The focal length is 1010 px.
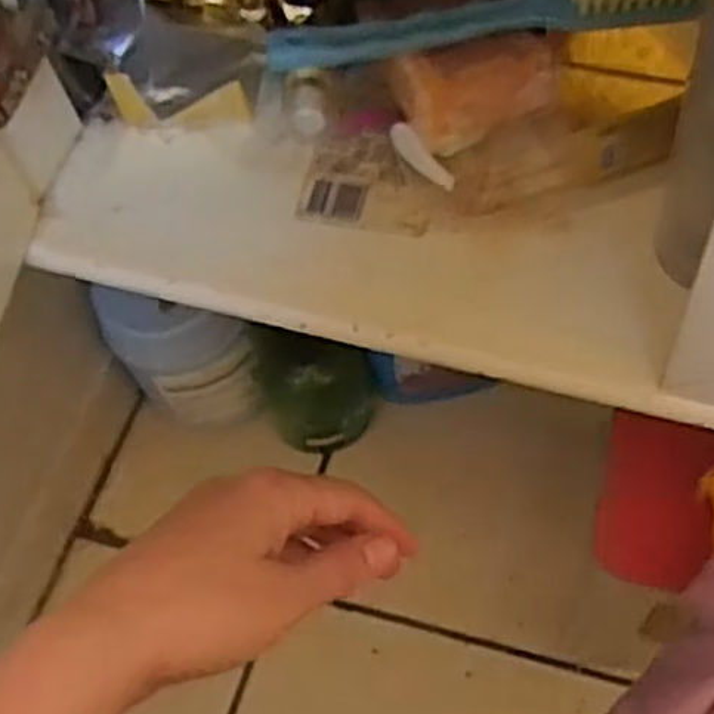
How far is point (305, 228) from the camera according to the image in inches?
20.52

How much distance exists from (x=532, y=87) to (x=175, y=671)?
30.7 centimetres

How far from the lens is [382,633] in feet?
2.53

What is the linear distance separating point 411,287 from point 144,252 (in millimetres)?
135

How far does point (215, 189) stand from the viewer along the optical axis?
21.00 inches

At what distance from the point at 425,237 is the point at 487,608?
38.0 cm

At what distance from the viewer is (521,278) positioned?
49.2cm

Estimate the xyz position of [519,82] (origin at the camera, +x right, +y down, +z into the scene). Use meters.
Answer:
(0.076, -0.129, 0.471)

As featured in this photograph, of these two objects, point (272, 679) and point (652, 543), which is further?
point (272, 679)

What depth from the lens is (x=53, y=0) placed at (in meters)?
0.52

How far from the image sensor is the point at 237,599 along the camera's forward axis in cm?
34.1

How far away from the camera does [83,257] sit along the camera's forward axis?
52.2cm

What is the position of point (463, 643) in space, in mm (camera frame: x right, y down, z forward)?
(81, 217, 762)

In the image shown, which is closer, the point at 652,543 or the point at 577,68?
the point at 577,68

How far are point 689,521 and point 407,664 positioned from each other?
11.30 inches

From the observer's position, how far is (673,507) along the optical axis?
22.24 inches

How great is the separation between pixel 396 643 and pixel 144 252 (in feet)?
1.28

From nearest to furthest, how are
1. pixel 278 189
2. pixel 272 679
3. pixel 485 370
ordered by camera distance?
pixel 485 370 → pixel 278 189 → pixel 272 679

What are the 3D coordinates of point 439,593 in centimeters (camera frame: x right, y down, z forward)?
(6.6, 18.8, 80.3)

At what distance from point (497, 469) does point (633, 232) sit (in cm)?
35.8

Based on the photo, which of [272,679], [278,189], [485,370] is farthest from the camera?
[272,679]

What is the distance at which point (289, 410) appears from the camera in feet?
2.68

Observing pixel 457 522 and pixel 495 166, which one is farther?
pixel 457 522
